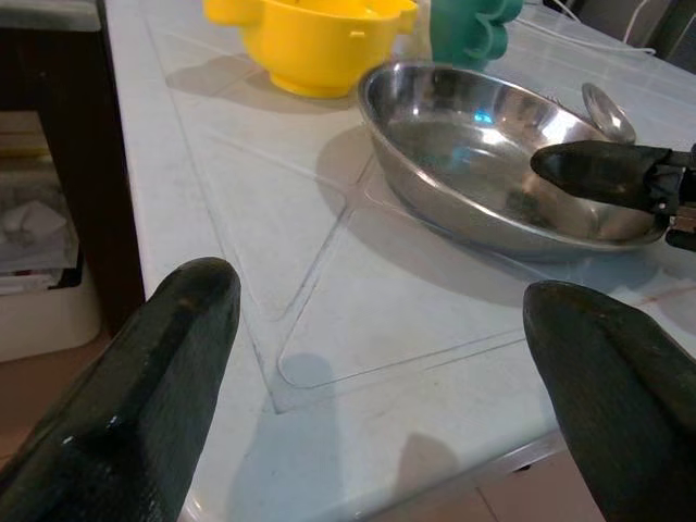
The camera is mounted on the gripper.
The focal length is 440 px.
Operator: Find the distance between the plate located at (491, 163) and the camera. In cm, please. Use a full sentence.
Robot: The estimated depth of the plate located at (491, 163) from the camera is 27.3 cm.
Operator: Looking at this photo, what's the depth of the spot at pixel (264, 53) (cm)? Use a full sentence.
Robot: The camera is separated from the spot at pixel (264, 53) by 27.1 cm.
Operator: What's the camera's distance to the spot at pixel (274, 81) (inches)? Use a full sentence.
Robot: In camera coordinates, the spot at pixel (274, 81) has a depth of 11.7 in.
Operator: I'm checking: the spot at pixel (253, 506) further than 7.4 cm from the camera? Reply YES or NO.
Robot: YES
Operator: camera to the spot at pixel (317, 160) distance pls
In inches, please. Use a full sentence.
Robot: The spot at pixel (317, 160) appears at a camera distance of 9.6 in.
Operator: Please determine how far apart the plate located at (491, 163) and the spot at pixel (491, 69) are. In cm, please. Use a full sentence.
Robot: The 3D distance between the plate located at (491, 163) and the spot at pixel (491, 69) comes to 21.8 cm.
